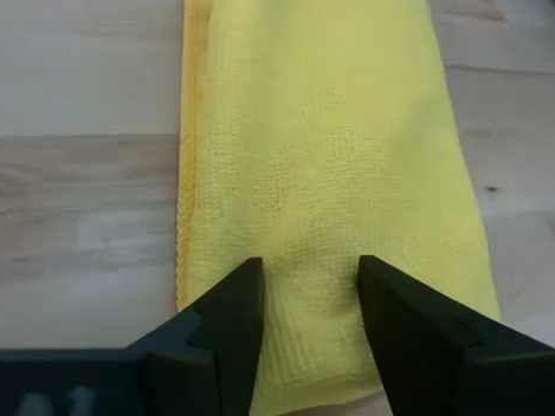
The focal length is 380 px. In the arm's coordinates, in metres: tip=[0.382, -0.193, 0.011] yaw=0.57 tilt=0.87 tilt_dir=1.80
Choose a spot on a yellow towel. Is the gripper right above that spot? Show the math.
Yellow towel: at (326, 181)
Going straight down, the gripper lands at: (308, 274)
Gap right in the image ≈ 0.005 m
Gap up in the image ≈ 0.030 m
Image right, in the arm's axes = (cos(yaw), sin(yaw)) = (cos(0.57), sin(0.57)) = (0.842, 0.540)
Image up, in the arm's axes = (-sin(yaw), cos(yaw)) = (-0.540, 0.842)
Move = gap right · image right + gap up · image up = 0.005 · (0.842, 0.540) + 0.030 · (-0.540, 0.842) = (-0.012, 0.028) m
Goal = tip + move = (0.382, -0.193) + (-0.012, 0.028) = (0.370, -0.165) m
Length of the move = √((-0.012)² + 0.028²) = 0.030 m
Lined up (within 0.02 m)? 0.030 ≥ 0.02, so no
